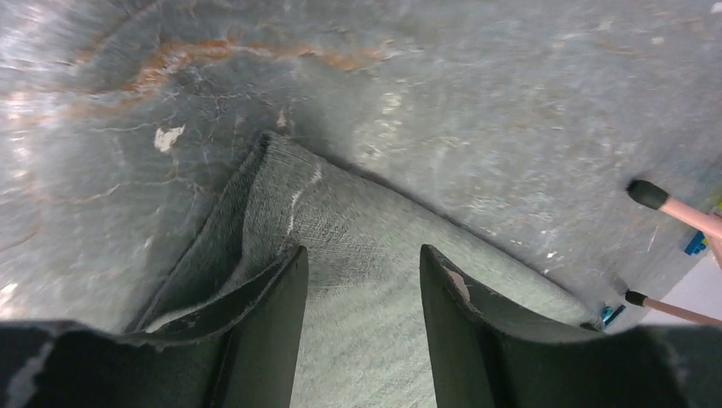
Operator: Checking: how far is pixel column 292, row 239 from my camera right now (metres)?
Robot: 0.161 meters.
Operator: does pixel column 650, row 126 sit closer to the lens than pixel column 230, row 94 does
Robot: No.
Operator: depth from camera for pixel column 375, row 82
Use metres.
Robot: 0.144 meters.
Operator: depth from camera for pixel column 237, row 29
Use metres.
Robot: 0.111 meters.
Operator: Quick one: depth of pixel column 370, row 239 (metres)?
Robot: 0.185 meters.
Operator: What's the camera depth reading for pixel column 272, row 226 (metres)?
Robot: 0.153 meters.
